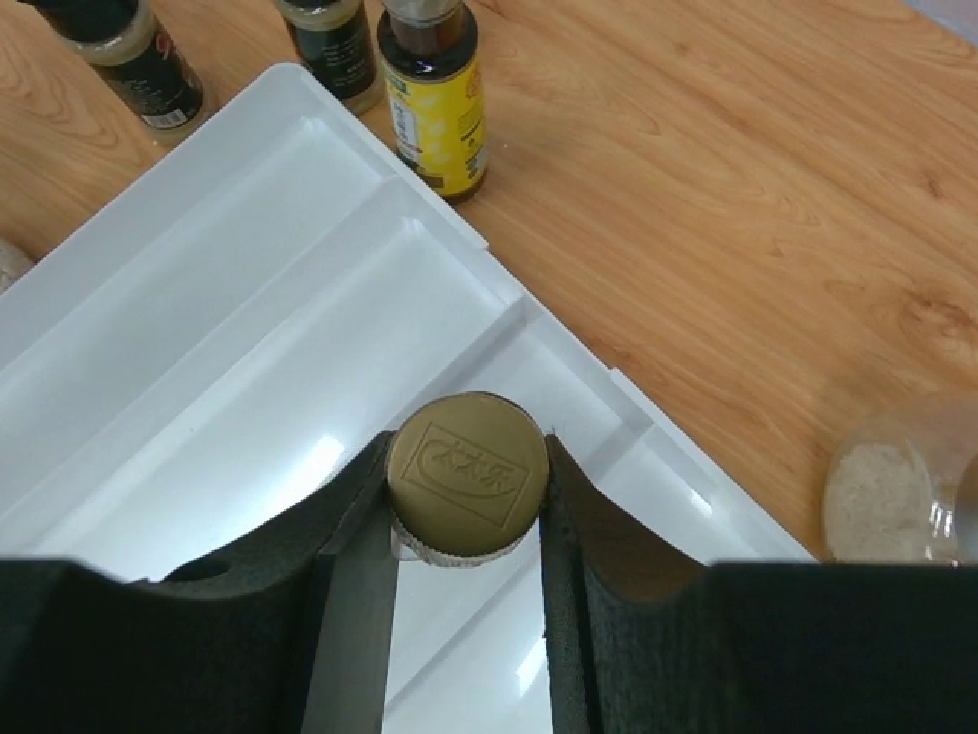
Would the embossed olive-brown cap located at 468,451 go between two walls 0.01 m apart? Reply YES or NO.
NO

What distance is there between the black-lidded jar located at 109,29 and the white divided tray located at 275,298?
Close to 0.124 m.

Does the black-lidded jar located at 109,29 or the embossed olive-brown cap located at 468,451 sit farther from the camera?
The more distant is the black-lidded jar.

